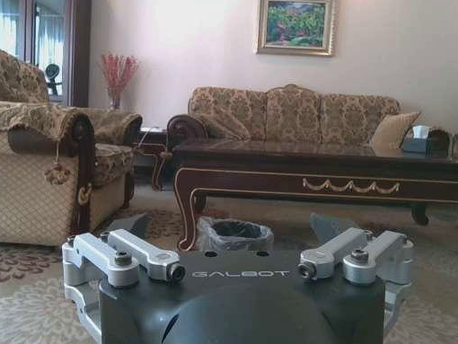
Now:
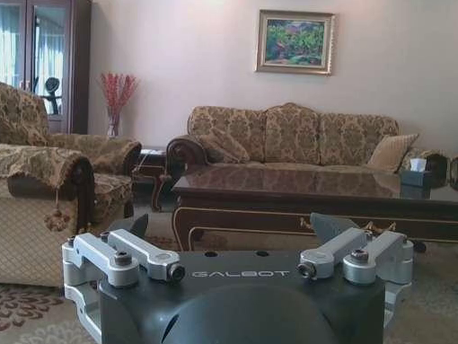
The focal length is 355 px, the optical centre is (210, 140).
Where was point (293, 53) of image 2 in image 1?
[294, 34]
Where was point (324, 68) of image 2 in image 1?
[325, 50]
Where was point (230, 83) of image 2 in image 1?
[231, 64]
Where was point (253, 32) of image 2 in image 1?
[254, 14]
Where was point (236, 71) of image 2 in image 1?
[237, 53]
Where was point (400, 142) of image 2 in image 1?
[401, 120]
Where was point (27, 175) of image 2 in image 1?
[27, 127]
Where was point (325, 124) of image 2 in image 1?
[326, 104]
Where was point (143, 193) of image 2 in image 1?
[143, 175]
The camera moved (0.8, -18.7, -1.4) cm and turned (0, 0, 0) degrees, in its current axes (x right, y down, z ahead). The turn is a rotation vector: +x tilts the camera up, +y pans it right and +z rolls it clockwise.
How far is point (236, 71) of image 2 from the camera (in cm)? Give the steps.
In image 1: (237, 53)
Lens distortion: small
Without the rotation = (237, 53) rotated by (0, 0, 0) degrees = (237, 53)
Shift in y = 53 − 71 = -18 px
Pixels from centre = 53 − 140 = -87 px
Depth = (focal length × move down − pixels from centre × move ahead) / shift = (355 × (-18.7) − (-87) × (-1.4)) / (-18) = (-6638.5 − 121.8) / (-18) = -6760.3 / (-18) = 375.6 cm
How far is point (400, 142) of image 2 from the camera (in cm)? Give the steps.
In image 1: (401, 120)
Lens distortion: small
Without the rotation = (401, 120) rotated by (0, 0, 0) degrees = (401, 120)
Shift in y = 120 − 142 = -22 px
Pixels from centre = 120 − 140 = -20 px
Depth = (focal length × move down − pixels from centre × move ahead) / shift = (355 × (-18.7) − (-20) × (-1.4)) / (-22) = (-6638.5 − 28) / (-22) = -6666.5 / (-22) = 303.0 cm
